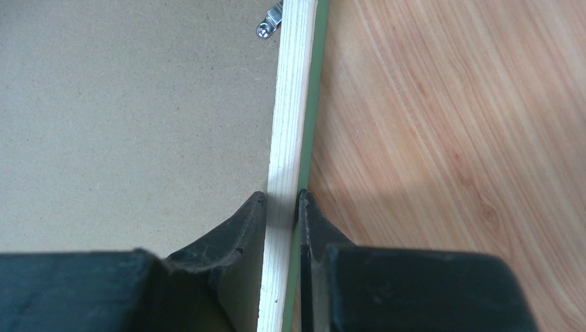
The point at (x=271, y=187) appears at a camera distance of 14 cm.
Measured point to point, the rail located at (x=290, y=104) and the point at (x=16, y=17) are 20 cm apart.
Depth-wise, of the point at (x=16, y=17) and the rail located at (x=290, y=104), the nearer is the rail located at (x=290, y=104).
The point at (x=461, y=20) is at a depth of 12 cm.
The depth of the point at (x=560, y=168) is 12 cm.
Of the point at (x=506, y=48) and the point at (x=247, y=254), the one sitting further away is the point at (x=506, y=48).
